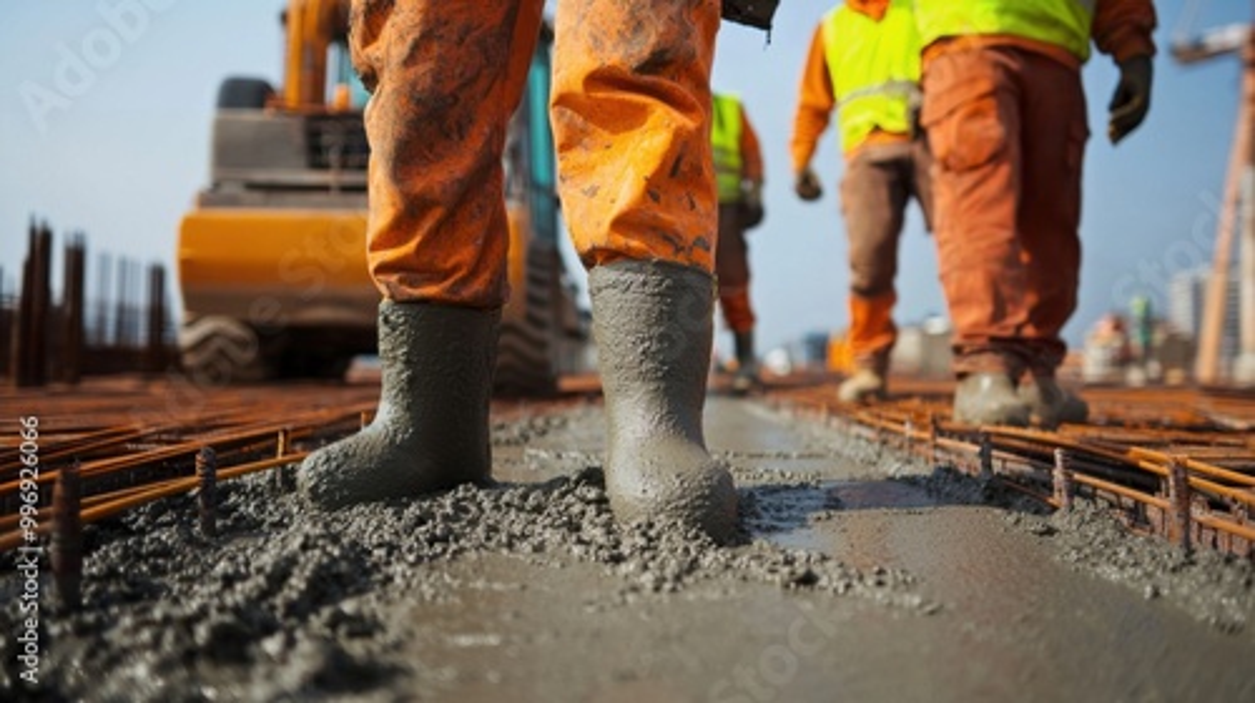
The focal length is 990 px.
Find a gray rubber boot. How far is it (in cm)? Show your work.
Pixel: (658, 395)
Opposite edges: (638, 262), (678, 520)
Size in pixels = sqrt((678 - 638)**2 + (520 - 262)**2) = 261 px
True size ~ 35.8 cm
Distance = focal length * true size / size in pixels = 990 * 35.8 / 261 = 135.8 cm
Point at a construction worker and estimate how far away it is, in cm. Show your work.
Pixel: (736, 224)
Opposite edges: (734, 96), (741, 392)
Size in pixels = sqrt((741 - 734)**2 + (392 - 96)**2) = 296 px
True size ~ 144.6 cm
Distance = focal length * true size / size in pixels = 990 * 144.6 / 296 = 483.6 cm
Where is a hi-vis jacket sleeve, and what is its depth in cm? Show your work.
Pixel: (811, 104)
Opposite edges: (799, 171), (822, 26)
Size in pixels = sqrt((822 - 799)**2 + (171 - 26)**2) = 147 px
True size ~ 58.0 cm
Distance = focal length * true size / size in pixels = 990 * 58.0 / 147 = 390.6 cm
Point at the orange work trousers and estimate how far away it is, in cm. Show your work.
Pixel: (1007, 202)
Opposite edges: (997, 46), (1015, 372)
Size in pixels = sqrt((1015 - 997)**2 + (372 - 46)**2) = 326 px
True size ~ 78.2 cm
Distance = focal length * true size / size in pixels = 990 * 78.2 / 326 = 237.5 cm
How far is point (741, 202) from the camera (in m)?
4.79
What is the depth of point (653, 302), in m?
1.35
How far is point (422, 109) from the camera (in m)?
1.53
